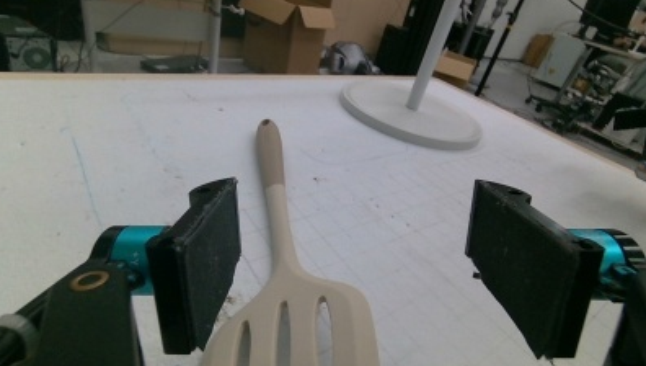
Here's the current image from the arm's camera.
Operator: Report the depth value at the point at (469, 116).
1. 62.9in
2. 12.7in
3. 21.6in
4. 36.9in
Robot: 3.
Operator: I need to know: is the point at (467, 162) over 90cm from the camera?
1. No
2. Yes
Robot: 1.
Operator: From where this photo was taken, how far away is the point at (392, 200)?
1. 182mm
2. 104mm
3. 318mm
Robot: 3.
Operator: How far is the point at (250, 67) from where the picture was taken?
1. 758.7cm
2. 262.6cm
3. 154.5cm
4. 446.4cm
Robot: 2.
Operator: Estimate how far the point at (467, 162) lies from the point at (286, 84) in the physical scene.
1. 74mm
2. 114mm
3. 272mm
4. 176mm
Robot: 3.
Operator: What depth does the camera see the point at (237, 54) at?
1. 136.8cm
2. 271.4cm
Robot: 2.
